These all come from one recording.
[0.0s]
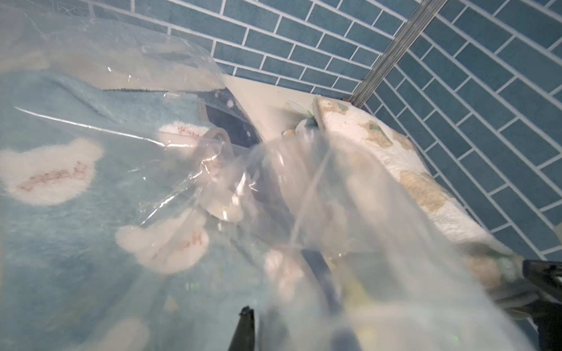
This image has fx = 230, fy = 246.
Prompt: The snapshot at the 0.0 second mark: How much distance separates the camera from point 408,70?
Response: 64.5 cm

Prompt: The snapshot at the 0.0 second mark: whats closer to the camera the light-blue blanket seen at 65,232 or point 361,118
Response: the light-blue blanket seen at 65,232

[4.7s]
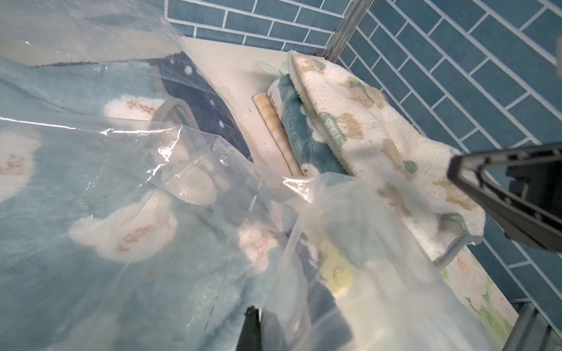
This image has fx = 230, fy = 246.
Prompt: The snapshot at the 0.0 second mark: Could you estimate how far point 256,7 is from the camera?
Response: 44.9 cm

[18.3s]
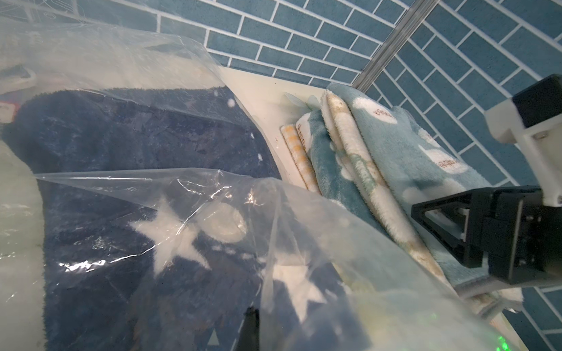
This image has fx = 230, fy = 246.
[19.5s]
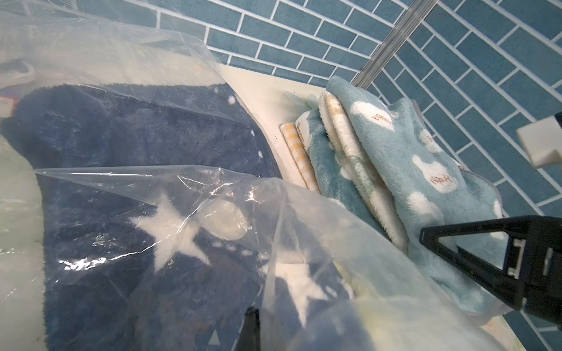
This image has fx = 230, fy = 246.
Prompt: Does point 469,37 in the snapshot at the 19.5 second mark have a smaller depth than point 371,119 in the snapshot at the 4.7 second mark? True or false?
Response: false

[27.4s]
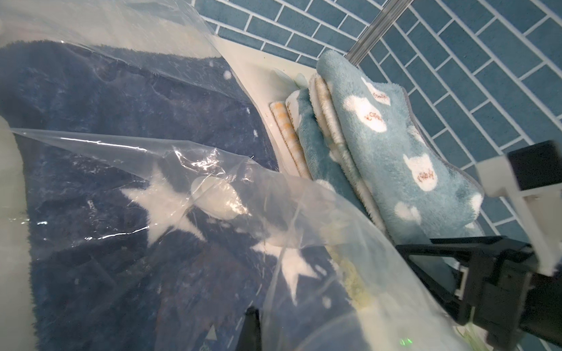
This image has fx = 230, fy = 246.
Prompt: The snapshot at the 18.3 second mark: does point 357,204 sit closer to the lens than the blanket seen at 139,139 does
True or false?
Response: false

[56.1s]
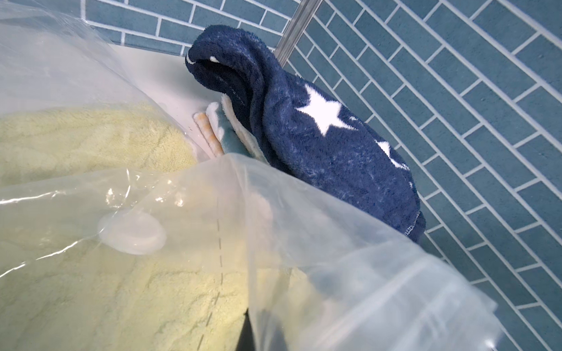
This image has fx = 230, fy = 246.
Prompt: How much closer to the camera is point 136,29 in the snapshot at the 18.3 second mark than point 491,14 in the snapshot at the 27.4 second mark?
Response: 12.9 cm

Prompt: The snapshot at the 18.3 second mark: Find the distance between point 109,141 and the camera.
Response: 18.3 cm

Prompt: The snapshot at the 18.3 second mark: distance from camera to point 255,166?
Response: 26.4 cm

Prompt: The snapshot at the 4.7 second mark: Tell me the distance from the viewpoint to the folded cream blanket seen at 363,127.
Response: 32.9 cm

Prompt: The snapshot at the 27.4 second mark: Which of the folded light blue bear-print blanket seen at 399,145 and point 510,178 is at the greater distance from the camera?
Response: the folded light blue bear-print blanket seen at 399,145

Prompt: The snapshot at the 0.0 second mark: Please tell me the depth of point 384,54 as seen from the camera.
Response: 66.8 cm

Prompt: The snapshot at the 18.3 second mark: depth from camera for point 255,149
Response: 27.4 cm

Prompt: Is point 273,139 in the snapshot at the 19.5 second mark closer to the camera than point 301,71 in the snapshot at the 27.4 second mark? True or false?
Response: true

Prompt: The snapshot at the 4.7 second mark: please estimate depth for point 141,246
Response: 15.6 cm

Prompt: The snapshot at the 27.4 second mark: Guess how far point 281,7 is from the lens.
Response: 50.2 cm

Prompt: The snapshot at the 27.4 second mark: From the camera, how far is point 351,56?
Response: 71.3 cm

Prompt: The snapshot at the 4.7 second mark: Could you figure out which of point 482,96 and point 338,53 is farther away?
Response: point 338,53

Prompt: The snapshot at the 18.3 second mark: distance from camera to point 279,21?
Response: 48.3 cm

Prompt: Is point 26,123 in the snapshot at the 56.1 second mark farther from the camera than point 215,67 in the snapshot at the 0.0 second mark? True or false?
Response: false

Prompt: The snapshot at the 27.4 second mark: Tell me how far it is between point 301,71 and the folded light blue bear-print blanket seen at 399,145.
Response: 34.4 cm

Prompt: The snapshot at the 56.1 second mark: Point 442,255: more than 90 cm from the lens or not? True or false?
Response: false

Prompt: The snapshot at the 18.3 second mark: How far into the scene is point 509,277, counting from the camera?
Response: 17.5 cm

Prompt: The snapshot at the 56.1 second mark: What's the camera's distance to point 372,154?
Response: 30.2 cm

